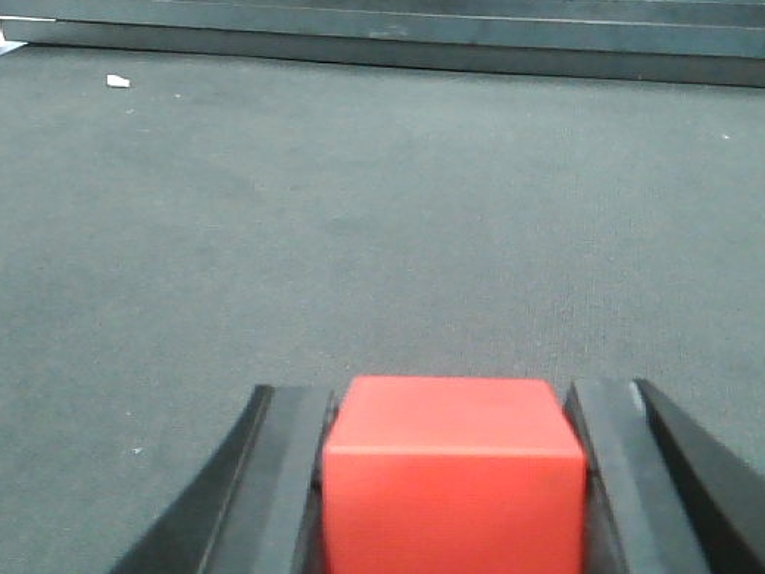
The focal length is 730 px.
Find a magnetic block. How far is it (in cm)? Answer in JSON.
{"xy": [453, 477], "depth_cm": 9.4}
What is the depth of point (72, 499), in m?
0.415
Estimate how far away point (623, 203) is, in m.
0.717
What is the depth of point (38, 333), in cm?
55.2
